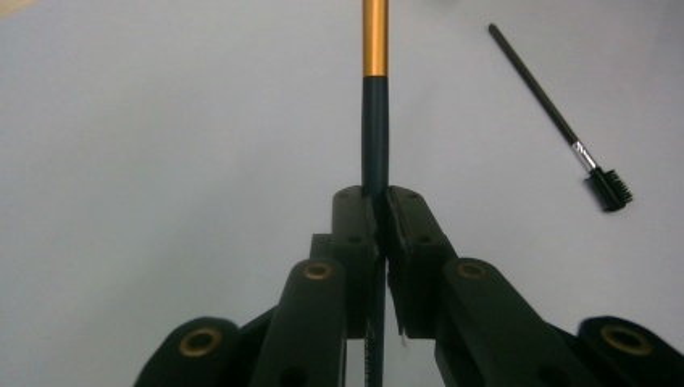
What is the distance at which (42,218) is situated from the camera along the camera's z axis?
173 millimetres

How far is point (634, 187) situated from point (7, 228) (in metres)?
0.360

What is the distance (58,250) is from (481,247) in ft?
0.714

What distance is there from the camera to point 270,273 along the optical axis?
0.580 feet

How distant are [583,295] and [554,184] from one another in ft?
0.224

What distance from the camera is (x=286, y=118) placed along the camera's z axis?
0.215 m

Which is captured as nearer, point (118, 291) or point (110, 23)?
point (118, 291)

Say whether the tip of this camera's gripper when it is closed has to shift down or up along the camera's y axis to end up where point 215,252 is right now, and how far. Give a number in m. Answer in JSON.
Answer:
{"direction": "down", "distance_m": 0.022}

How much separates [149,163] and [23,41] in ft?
0.394

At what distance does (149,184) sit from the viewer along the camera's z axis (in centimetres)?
18.7

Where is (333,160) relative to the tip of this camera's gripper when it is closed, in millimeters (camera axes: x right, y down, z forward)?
(-15, -27, 94)

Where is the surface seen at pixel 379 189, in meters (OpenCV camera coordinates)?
(0.010, -0.001, 0.090)

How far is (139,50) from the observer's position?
0.728 feet

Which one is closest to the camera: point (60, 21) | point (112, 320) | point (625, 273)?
point (112, 320)

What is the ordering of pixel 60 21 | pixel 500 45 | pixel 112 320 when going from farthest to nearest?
pixel 500 45 → pixel 60 21 → pixel 112 320

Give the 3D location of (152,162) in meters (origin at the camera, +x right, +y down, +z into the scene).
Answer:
(-0.105, -0.018, 0.193)

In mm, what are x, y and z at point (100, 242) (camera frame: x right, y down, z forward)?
(-120, 24, 172)

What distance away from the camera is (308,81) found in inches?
9.00

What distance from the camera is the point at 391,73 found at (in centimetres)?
24.0

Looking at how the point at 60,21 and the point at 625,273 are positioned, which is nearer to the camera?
the point at 625,273

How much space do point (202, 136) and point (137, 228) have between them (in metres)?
0.061

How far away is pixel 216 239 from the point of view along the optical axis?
0.591 feet

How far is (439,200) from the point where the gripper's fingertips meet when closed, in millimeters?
104

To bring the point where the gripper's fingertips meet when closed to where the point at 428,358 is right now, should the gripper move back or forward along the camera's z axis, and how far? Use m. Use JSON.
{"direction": "forward", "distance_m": 0.056}

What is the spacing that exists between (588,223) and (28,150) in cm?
32.2

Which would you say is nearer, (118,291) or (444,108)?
(118,291)

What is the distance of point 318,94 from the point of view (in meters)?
0.226
